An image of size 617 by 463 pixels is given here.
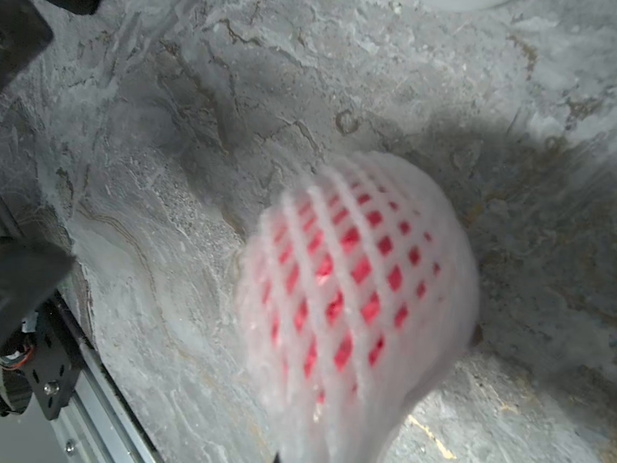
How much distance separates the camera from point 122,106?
30.5 cm

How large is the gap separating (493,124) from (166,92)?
0.225 meters

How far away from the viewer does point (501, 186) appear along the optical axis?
14.6 cm

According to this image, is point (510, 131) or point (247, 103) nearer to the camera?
point (510, 131)

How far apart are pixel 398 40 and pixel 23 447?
1.552 feet

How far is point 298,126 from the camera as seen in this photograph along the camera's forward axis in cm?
20.5

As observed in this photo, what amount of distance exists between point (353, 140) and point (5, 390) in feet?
1.406

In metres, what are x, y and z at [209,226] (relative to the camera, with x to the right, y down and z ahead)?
(-0.064, -0.002, 0.239)

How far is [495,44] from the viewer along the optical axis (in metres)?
0.153

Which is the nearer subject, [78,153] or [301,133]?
[301,133]

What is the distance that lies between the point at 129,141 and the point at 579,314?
12.19 inches

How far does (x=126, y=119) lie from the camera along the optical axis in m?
0.300

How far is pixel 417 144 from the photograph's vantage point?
0.167m

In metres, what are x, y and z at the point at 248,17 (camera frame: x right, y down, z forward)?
(-0.036, -0.123, 0.233)

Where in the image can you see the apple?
(340, 288)

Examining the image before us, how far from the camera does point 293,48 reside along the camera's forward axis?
21.2 centimetres

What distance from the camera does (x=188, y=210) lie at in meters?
0.252

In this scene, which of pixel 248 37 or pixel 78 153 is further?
pixel 78 153
